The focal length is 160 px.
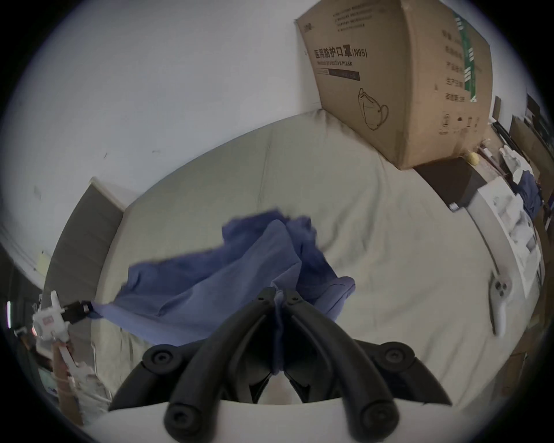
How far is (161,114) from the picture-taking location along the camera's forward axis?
575 millimetres

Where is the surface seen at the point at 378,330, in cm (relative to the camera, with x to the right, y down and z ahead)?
(15.4, 16.5, 18.2)

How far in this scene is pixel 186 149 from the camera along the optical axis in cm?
76.7

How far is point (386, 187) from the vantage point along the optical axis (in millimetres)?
324

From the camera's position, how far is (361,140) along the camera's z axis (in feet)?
1.506

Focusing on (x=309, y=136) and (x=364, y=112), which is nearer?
(x=364, y=112)

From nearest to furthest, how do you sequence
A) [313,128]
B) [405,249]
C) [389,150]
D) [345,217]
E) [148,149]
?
[405,249], [345,217], [389,150], [313,128], [148,149]

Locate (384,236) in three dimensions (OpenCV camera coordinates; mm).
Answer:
(202, 27, 265)

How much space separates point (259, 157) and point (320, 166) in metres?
0.235

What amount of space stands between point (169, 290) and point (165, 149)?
0.802 meters

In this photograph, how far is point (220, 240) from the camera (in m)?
0.382

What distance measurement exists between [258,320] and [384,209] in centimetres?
33.2

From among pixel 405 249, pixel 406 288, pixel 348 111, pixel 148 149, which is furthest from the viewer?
pixel 148 149

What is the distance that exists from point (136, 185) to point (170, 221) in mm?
702

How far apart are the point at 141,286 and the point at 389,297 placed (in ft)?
1.972

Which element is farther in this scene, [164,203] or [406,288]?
[164,203]

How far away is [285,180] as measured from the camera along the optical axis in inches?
17.17

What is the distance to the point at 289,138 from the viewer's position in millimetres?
581

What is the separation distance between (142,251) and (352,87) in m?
0.928

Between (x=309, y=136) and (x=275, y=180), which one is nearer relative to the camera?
(x=275, y=180)

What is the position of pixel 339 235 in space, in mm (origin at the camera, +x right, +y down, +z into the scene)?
(119, 26, 296)

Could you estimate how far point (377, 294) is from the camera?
0.215m

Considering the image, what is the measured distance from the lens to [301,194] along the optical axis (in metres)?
0.387
